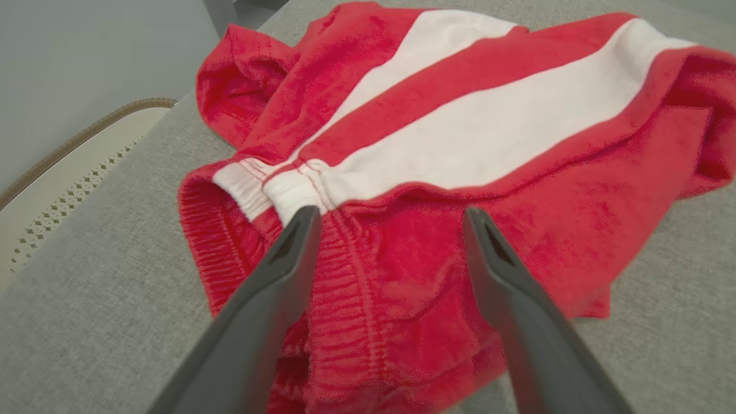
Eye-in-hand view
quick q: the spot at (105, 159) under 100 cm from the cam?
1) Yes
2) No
1) Yes
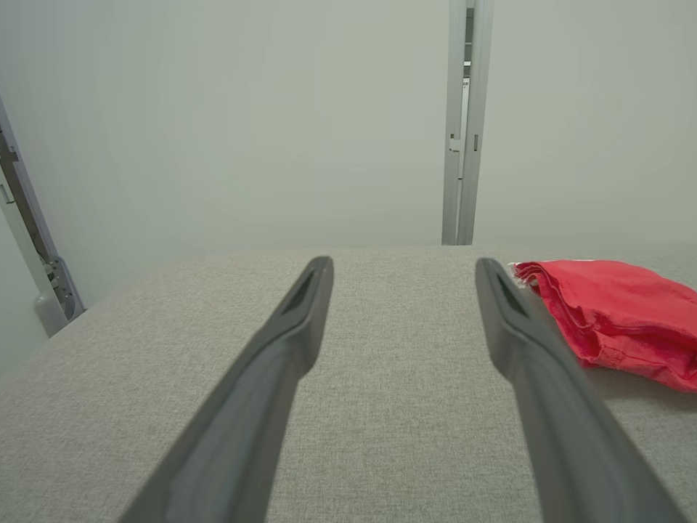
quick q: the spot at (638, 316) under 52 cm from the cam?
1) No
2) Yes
2) Yes
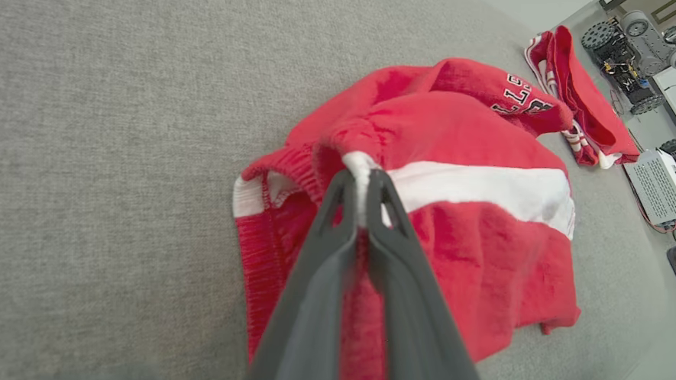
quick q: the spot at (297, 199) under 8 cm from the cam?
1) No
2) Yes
1) No
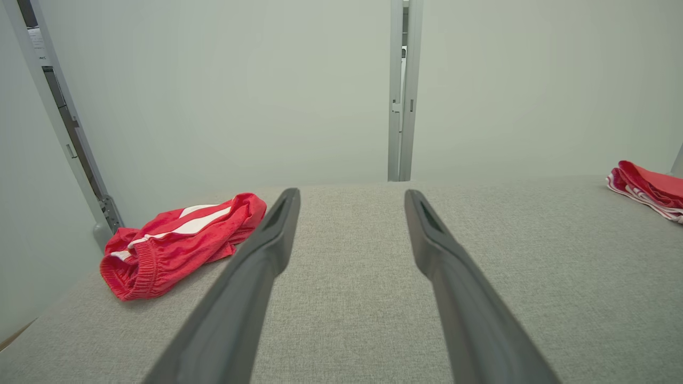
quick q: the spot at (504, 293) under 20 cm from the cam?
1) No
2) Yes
1) No
